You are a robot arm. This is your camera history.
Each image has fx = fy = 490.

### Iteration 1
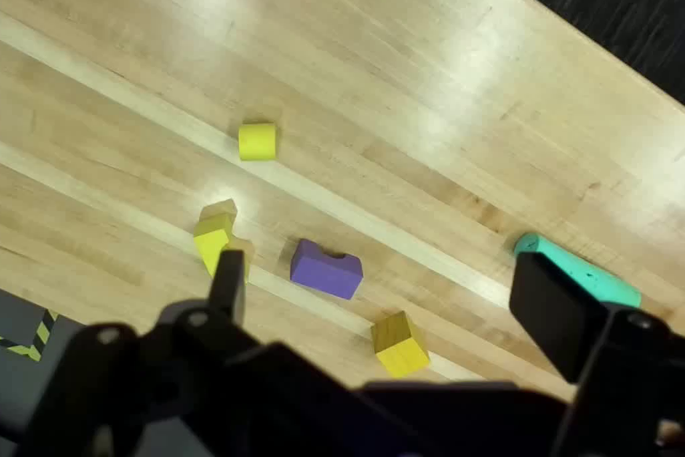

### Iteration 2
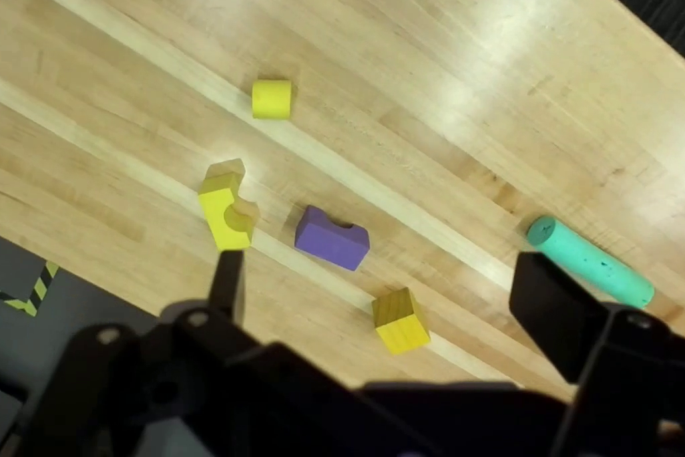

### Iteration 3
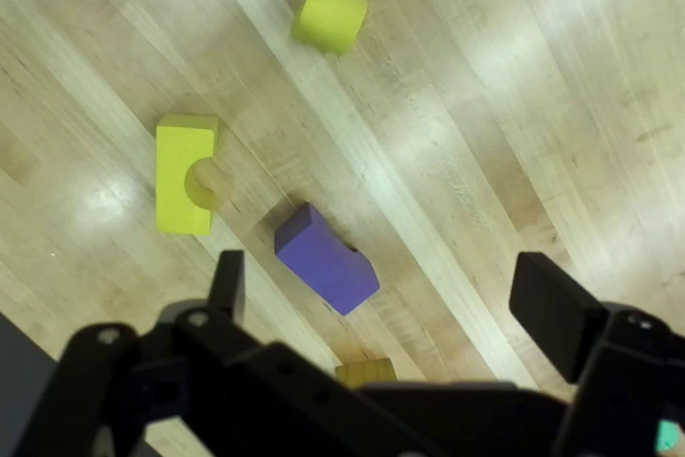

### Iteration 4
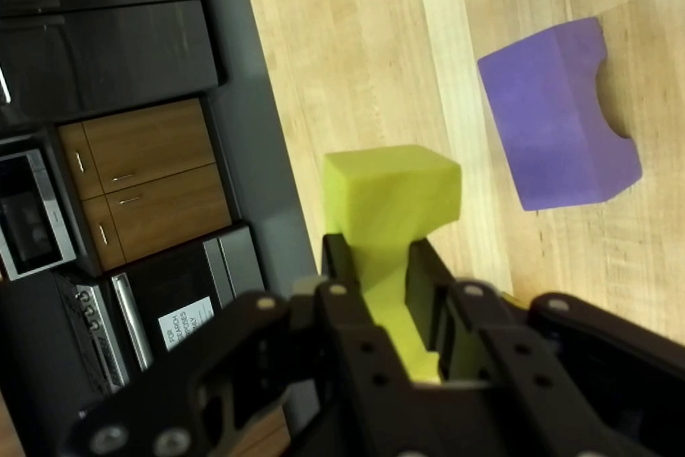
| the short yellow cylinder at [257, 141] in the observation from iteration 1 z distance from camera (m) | 0.48 |
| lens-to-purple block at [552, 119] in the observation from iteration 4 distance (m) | 0.21 |
